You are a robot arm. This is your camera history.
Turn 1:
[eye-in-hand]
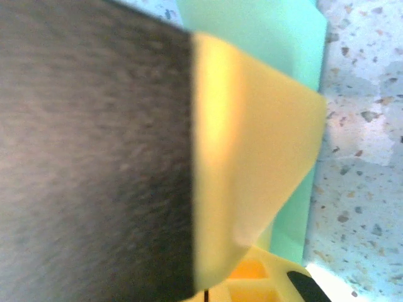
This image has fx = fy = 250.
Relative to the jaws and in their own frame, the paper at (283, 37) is twenty-six millimetres right, seventy-one millimetres up and twenty-two millimetres forward.
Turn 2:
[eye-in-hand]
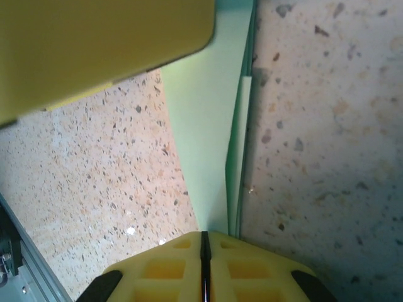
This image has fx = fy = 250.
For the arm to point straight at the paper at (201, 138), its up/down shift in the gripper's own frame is thirty-eight millimetres up.
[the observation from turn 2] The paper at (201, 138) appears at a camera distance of eighty-seven millimetres.
